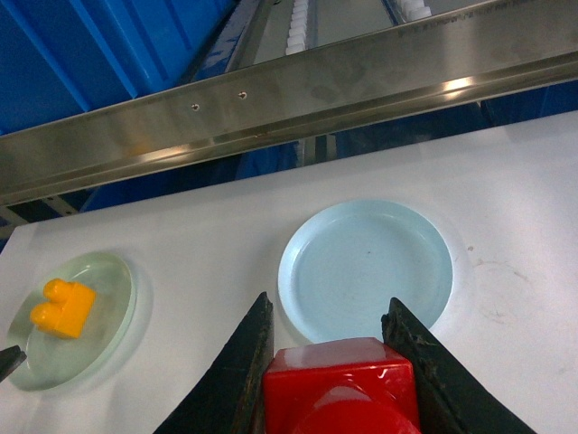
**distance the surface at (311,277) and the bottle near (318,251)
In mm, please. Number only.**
not in this picture

**If I drew a straight line from the surface at (88,25) to the surface at (210,101), how long would it be, in mm? Number only.**
131

**Distance of the light blue plate near (366,266) from the lens, in mm? Number only.**
399

